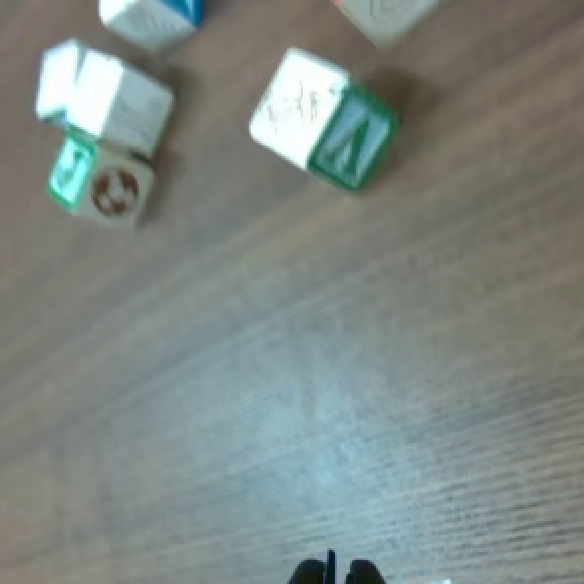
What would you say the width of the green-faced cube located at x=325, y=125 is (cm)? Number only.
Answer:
4.1
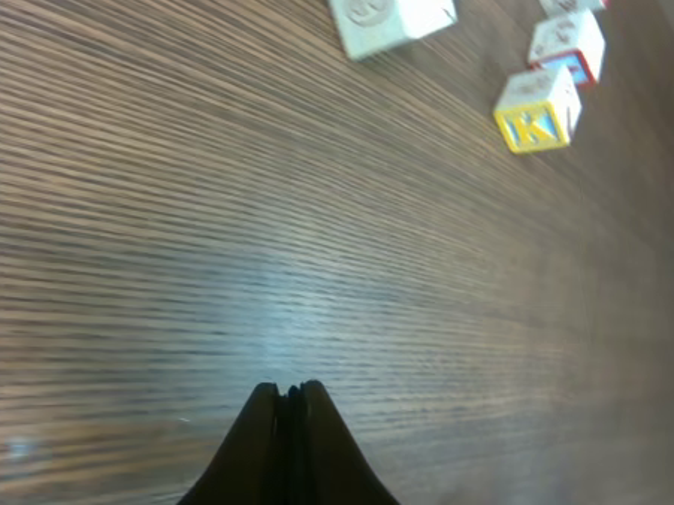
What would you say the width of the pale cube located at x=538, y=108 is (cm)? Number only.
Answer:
4.3
